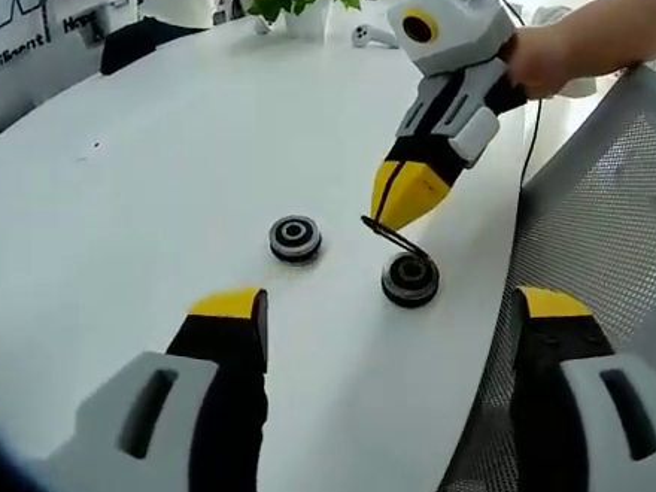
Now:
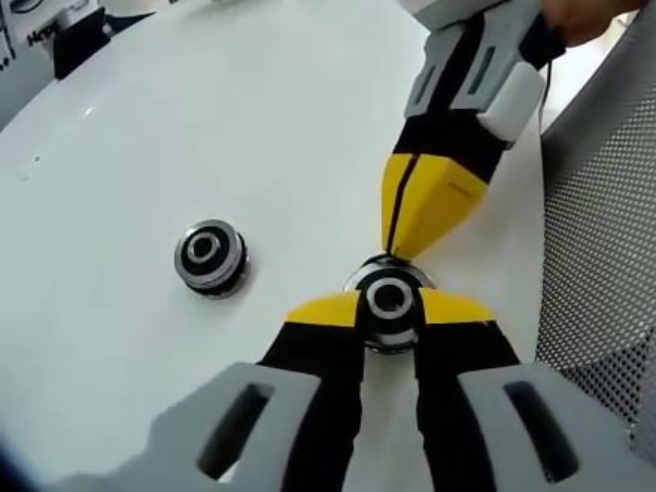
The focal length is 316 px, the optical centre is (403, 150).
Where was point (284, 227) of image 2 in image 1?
[344, 226]
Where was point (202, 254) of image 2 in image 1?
[293, 234]
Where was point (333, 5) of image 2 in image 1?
[369, 58]
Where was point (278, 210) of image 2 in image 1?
[339, 216]
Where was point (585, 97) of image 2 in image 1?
[554, 162]
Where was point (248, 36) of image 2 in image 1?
[299, 79]
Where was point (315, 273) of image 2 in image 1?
[365, 255]
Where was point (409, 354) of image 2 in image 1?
[421, 305]
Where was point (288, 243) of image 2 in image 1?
[347, 236]
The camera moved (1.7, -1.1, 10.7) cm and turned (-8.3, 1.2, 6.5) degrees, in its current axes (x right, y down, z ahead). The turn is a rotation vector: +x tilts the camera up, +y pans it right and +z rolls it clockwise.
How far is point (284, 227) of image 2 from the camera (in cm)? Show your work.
Match in image 1: (344, 226)
Lens distortion: too large to triangulate
Depth by eye ~ 17.2 cm
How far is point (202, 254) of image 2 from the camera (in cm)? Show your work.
Match in image 1: (293, 234)
Lens distortion: too large to triangulate
Depth by eye ~ 13.2 cm
